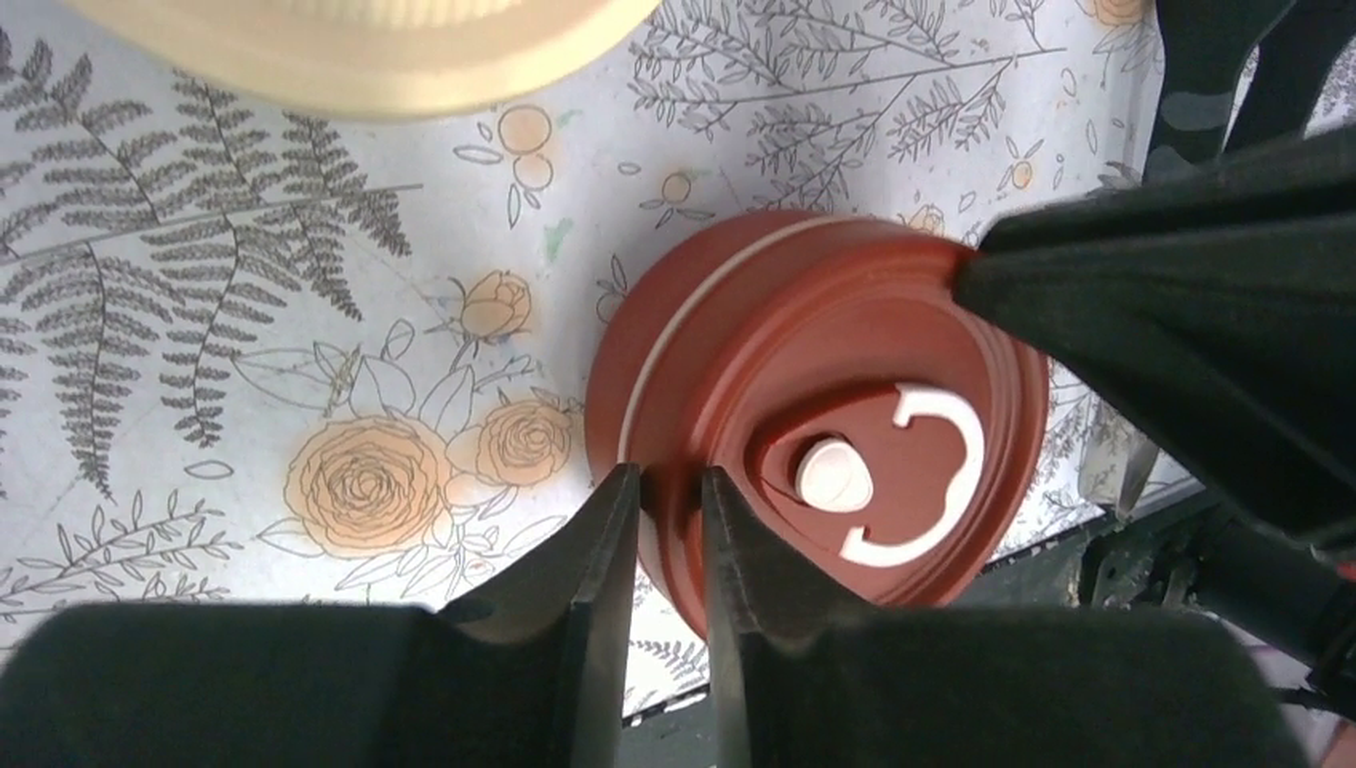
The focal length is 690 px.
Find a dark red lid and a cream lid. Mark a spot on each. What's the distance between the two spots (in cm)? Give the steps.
Dark red lid: pixel (833, 402), depth ≈ 15.3 cm
Cream lid: pixel (368, 48), depth ≈ 9.4 cm
Offset across the image ≈ 9.1 cm
Depth offset = 15.3 - 9.4 = 5.9 cm
Distance = √(offset across the image² + depth offset²) = √(9.1² + 5.9²) = 10.8 cm
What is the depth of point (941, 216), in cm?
22.9
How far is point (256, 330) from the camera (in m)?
0.15
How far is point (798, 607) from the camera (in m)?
0.07
